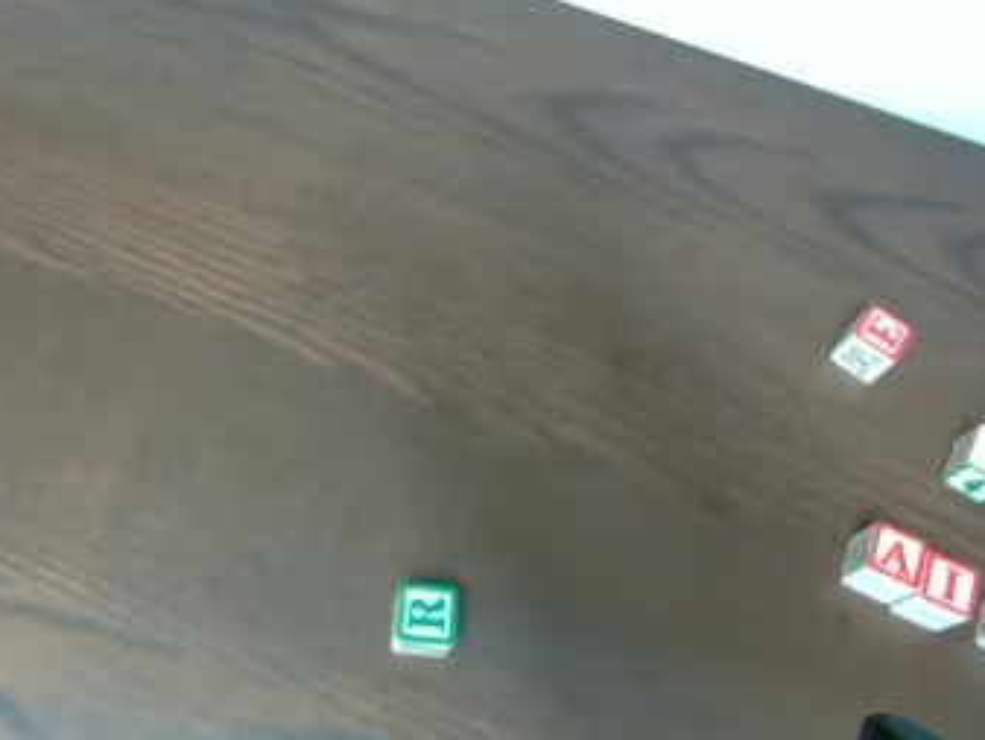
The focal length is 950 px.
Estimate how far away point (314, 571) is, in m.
0.509
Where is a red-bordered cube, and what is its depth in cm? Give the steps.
Position in the image: (945, 603)
Endpoints: (926, 628), (957, 558)
Size in pixels = √((957 − 926)² + (628 − 558)²) = 77 px
Real size ≈ 4.1 cm
Depth = focal length × real size ÷ size in pixels = 950 × 4.1 ÷ 77 = 50.6 cm
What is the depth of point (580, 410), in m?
0.562
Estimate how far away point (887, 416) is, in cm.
57.8
